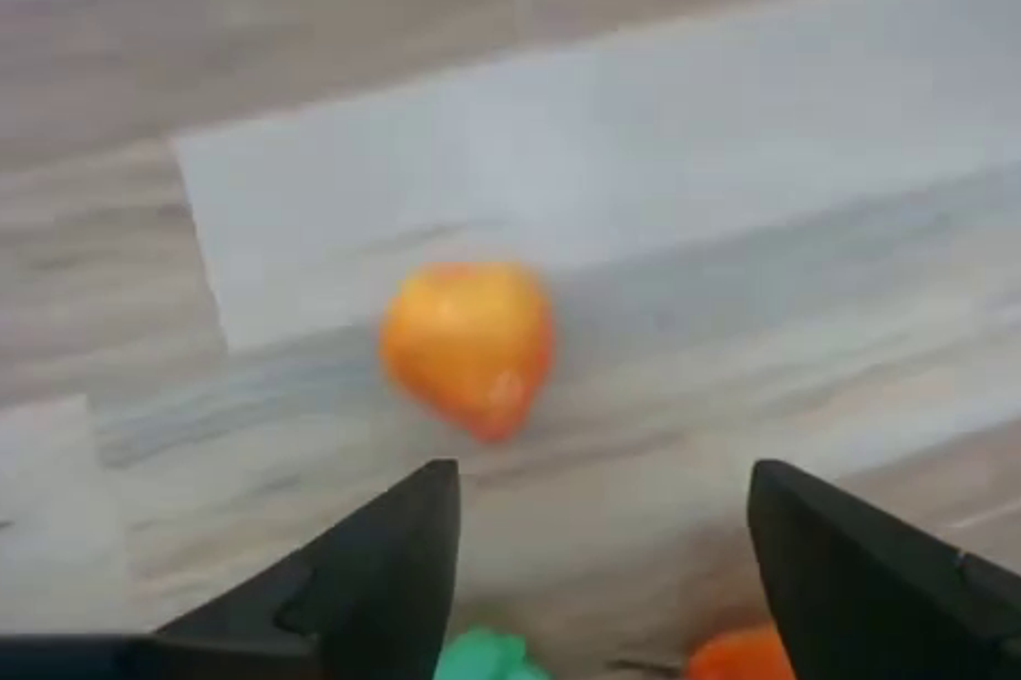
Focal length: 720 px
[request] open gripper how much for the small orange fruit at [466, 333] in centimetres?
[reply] ~3.0 cm
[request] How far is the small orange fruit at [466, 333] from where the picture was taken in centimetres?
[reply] ~12.2 cm
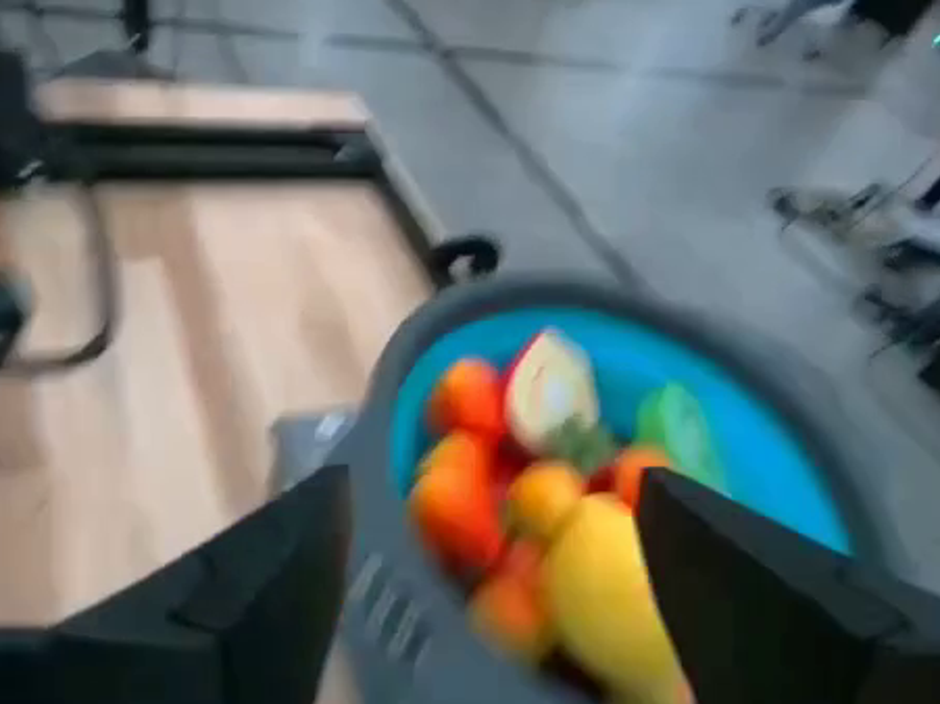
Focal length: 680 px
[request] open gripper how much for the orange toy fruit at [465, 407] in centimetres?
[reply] ~2.8 cm
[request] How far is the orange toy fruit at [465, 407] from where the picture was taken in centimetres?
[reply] ~25.7 cm
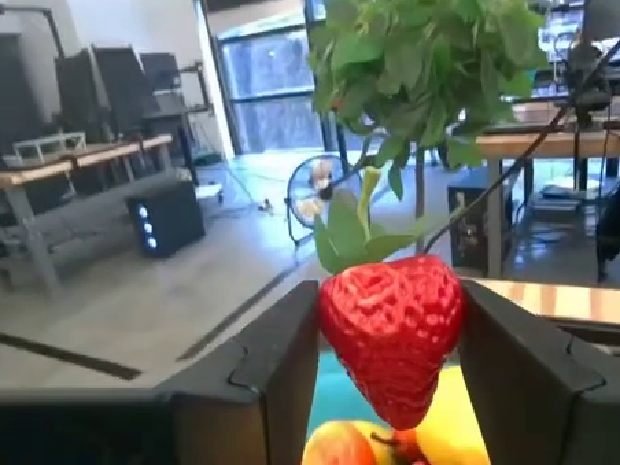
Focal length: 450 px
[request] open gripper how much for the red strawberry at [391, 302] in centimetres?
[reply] ~2.8 cm
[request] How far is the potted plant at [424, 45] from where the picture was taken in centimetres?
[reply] ~32.0 cm
